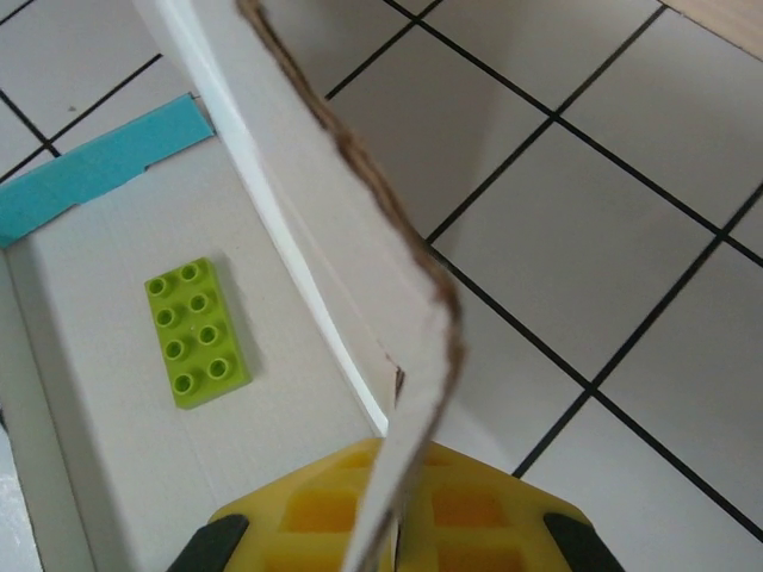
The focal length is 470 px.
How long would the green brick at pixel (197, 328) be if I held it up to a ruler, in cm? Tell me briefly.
The physical length of the green brick at pixel (197, 328) comes to roughly 6.5 cm.
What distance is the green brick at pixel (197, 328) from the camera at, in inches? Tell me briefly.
The green brick at pixel (197, 328) sits 8.5 in from the camera.
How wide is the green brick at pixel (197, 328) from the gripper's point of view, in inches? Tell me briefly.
Edge to edge, the green brick at pixel (197, 328) spans 1.3 in.
